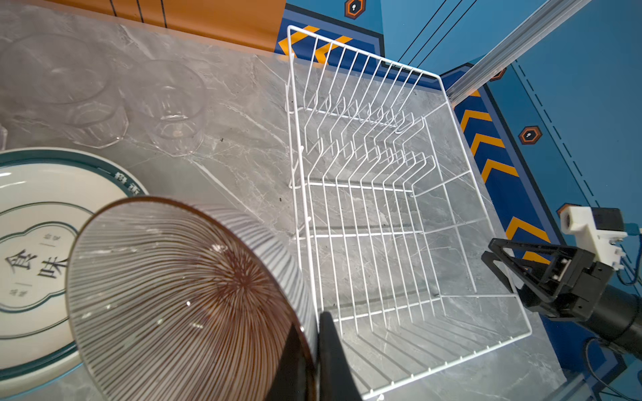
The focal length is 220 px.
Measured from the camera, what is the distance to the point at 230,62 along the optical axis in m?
0.418

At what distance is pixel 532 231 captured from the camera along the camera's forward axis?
22.67 inches

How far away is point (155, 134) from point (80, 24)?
7.94 inches

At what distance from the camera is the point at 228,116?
38.0cm

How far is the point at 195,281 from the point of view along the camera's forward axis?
0.130m

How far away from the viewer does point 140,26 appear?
0.377m

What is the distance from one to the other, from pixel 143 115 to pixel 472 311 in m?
0.658

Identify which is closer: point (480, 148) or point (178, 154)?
point (178, 154)

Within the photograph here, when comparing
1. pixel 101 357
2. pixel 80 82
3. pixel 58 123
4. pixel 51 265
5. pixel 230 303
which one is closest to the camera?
pixel 101 357

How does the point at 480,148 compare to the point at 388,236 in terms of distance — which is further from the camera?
the point at 480,148

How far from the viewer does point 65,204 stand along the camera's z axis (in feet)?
0.774

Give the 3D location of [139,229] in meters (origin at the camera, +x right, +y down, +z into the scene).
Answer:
(-0.083, 0.015, 0.107)

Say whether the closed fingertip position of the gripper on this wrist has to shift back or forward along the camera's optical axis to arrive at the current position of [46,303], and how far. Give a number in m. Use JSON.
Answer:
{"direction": "forward", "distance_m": 0.113}

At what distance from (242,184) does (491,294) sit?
1.806ft

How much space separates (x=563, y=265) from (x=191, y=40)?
0.624 m

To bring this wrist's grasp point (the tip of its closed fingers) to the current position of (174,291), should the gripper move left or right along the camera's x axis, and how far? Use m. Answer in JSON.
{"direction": "left", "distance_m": 0.075}

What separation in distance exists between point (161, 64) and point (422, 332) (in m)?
0.603

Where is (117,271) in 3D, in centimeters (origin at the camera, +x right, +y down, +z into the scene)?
(-9.1, 3.3, 10.5)

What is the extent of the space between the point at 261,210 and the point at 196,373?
238 millimetres

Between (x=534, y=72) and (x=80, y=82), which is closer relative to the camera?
(x=80, y=82)

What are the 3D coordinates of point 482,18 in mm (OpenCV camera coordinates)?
(396, -389, 525)

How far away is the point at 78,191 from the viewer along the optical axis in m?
0.240

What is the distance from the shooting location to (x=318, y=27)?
470 mm

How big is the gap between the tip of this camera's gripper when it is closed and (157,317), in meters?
0.084

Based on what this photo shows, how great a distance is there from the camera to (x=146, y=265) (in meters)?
0.113

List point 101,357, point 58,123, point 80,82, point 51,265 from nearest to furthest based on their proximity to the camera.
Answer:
point 101,357
point 51,265
point 58,123
point 80,82

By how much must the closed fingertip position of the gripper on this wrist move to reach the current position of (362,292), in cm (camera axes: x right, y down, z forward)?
(8.2, 9.5, 27.2)
